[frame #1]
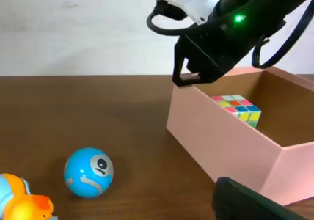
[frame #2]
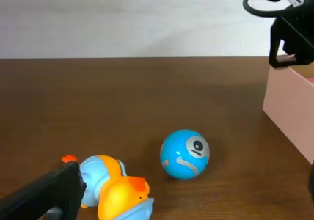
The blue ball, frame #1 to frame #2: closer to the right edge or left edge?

right edge

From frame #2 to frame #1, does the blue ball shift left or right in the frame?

left

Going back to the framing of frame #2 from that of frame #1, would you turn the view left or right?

left

